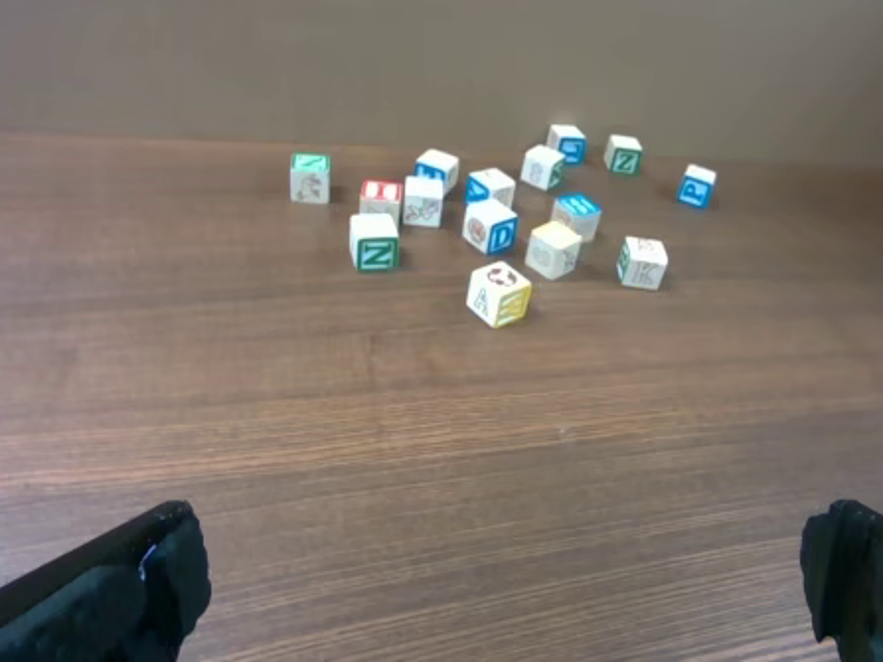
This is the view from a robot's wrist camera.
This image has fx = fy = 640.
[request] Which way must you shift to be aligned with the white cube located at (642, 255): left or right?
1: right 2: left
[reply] 1
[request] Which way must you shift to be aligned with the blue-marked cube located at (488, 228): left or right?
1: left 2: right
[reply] 1
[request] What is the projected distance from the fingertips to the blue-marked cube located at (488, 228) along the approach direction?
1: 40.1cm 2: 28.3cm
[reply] 1
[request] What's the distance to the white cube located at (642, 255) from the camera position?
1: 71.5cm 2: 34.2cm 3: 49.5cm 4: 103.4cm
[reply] 3
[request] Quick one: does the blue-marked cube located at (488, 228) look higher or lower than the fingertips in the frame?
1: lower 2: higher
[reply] 2
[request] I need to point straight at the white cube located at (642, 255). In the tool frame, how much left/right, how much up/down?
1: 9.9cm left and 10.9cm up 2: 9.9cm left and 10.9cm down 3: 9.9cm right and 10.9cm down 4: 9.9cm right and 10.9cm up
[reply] 3
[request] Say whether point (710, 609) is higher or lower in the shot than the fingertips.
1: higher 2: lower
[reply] 2
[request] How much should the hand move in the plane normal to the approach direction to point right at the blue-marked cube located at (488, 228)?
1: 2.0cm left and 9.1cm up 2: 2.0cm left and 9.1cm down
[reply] 2
